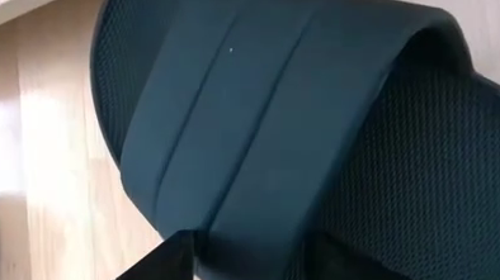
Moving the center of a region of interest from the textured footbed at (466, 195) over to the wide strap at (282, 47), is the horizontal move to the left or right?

left

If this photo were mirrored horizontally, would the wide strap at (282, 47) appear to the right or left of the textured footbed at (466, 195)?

right

